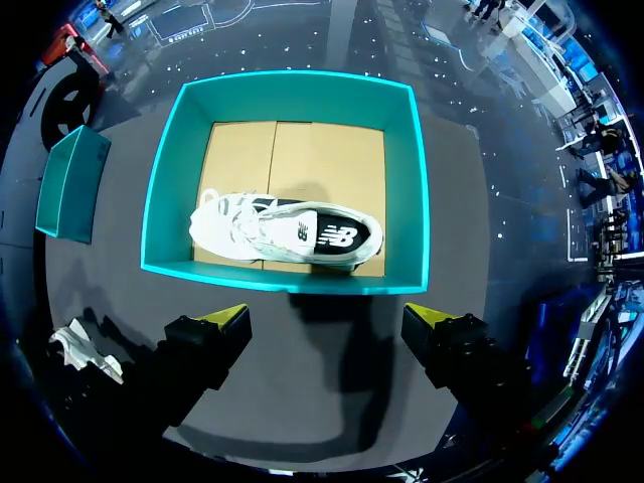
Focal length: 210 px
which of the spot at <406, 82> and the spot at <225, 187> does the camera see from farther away spot at <406, 82>
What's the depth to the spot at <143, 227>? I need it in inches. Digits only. 8.2
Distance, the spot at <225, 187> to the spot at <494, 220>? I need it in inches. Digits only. 23.5
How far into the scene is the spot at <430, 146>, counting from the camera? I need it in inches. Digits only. 15.9
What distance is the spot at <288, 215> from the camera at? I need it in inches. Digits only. 10.5
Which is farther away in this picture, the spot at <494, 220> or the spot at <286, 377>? spot at <494, 220>
